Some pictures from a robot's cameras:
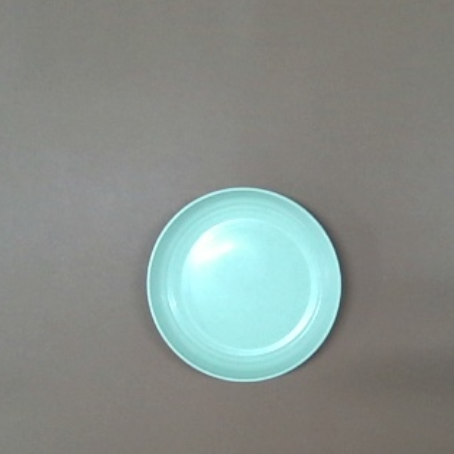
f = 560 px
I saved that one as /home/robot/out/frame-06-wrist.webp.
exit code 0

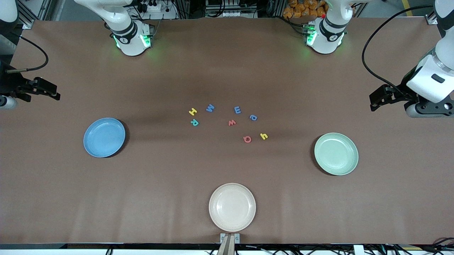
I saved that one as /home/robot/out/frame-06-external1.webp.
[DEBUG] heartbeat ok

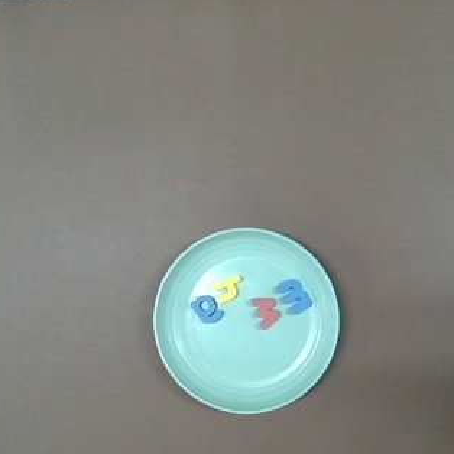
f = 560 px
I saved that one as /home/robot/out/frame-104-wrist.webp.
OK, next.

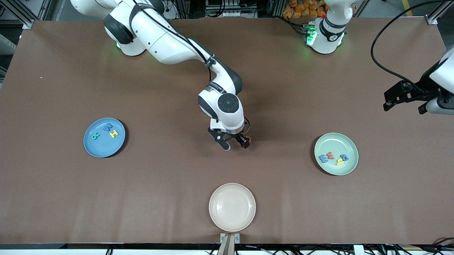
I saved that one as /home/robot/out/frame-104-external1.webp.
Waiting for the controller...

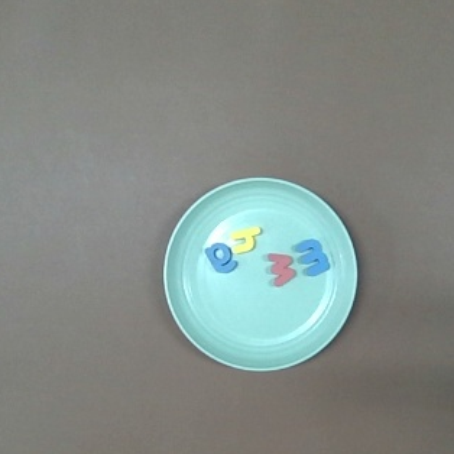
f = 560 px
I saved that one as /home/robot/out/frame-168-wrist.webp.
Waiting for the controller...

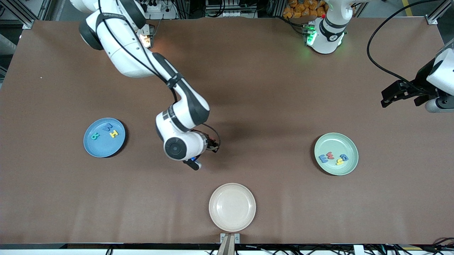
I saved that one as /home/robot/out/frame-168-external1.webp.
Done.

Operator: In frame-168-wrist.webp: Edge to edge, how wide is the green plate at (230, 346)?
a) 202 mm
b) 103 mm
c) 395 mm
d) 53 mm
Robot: a
